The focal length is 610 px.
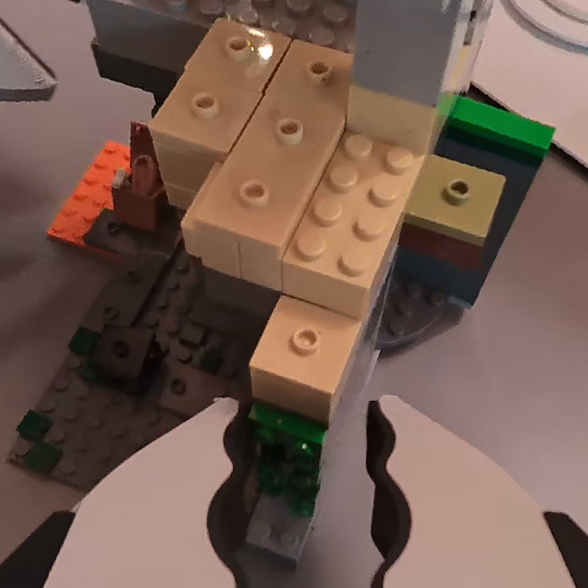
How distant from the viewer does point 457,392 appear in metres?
0.200

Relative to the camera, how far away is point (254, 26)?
0.140 m

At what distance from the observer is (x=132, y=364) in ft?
0.616

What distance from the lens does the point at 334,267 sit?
10.8 cm

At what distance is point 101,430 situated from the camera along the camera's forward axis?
0.189 meters
